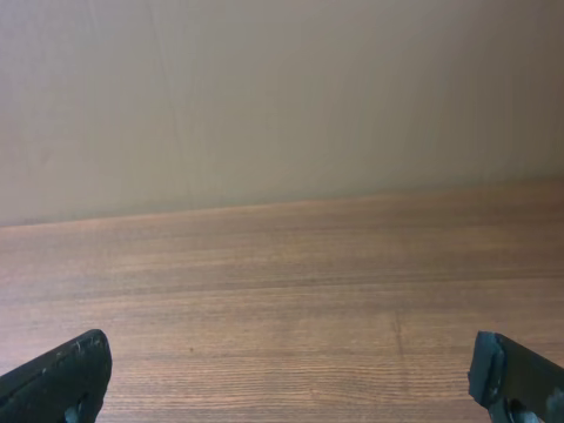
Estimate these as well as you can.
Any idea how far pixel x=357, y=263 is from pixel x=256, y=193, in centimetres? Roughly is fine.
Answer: 26 cm.
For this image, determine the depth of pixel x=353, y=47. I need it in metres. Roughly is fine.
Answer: 0.54 m.
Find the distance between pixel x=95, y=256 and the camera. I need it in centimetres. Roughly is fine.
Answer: 55 cm.
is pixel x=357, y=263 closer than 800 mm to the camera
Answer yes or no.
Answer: Yes.
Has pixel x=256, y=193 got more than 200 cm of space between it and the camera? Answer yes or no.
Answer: No.
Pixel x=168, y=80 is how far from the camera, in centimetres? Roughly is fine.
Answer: 58 cm.
